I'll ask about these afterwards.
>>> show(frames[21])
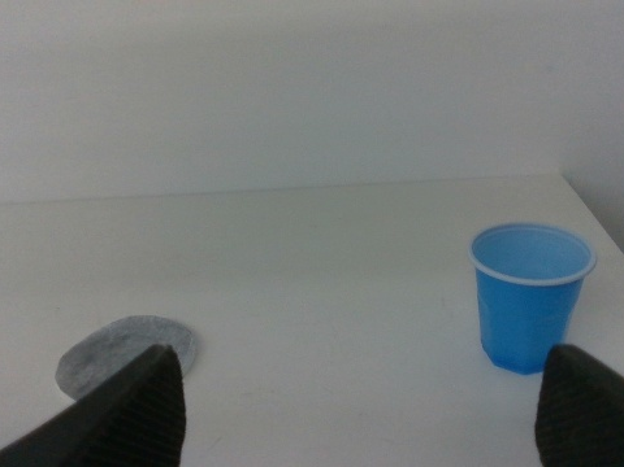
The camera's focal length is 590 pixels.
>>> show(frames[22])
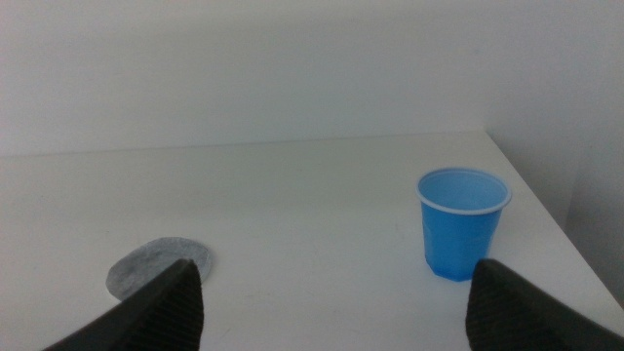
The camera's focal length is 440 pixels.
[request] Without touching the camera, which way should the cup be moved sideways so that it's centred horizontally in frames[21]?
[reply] Left
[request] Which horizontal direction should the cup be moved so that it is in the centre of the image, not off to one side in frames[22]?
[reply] Left
